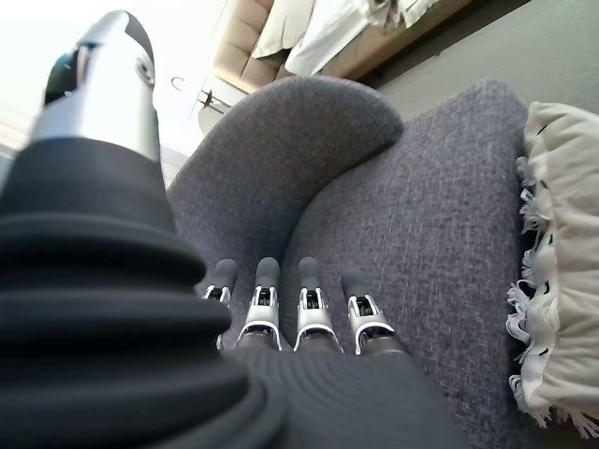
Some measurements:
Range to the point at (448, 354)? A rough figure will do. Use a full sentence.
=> The z-distance from the camera to the point at (448, 354) is 14 inches.
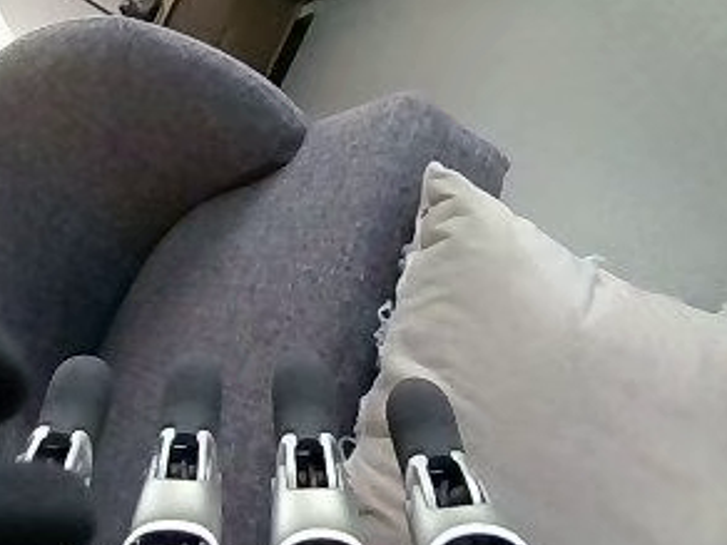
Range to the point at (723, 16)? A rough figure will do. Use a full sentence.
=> The z-distance from the camera to the point at (723, 16) is 43 inches.
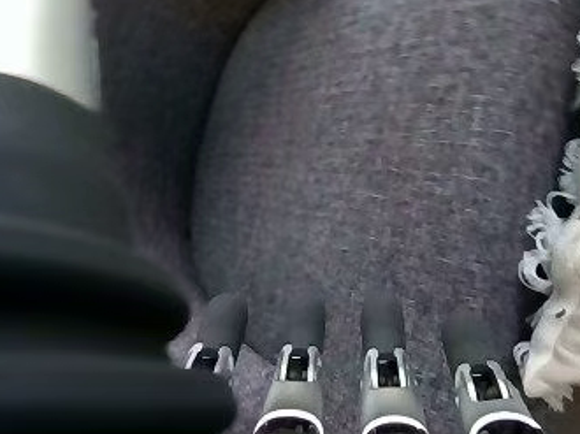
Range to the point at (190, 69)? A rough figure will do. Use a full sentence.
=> The z-distance from the camera to the point at (190, 69) is 33 inches.
